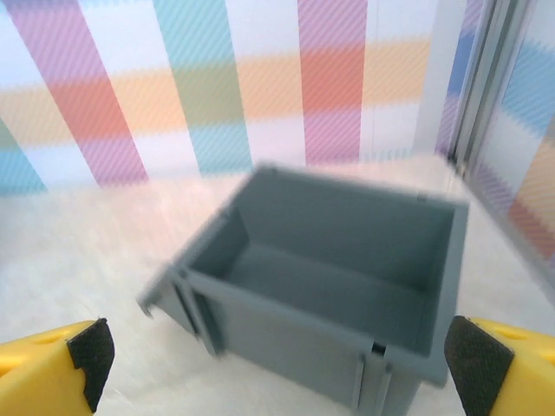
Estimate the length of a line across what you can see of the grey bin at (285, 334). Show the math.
Physical span ≈ 17.9 cm
Edge pixels: (286, 378), (322, 175)
Apparent span = √((322 - 286)² + (378 - 175)²) = 206 px
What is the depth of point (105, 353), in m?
0.09
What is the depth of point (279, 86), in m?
0.48
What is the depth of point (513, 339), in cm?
7.6
